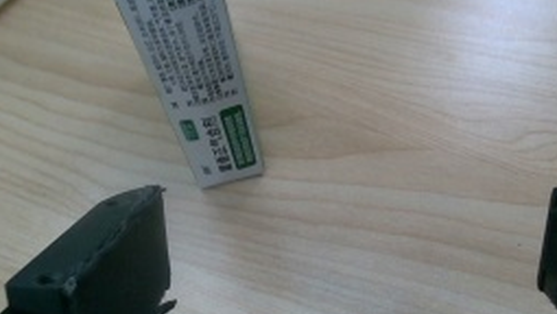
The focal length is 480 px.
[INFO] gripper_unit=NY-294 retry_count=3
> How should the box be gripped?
Hold it gently by opposite sides so that it doesn't get crushed.
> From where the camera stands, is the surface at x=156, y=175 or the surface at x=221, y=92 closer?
the surface at x=221, y=92
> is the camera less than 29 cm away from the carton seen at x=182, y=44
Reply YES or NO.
YES
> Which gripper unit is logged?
NY-294
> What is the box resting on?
a light wood-grain surface
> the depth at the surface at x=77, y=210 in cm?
around 19.6 cm
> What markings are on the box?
It has rows of dark printed characters and green patches.
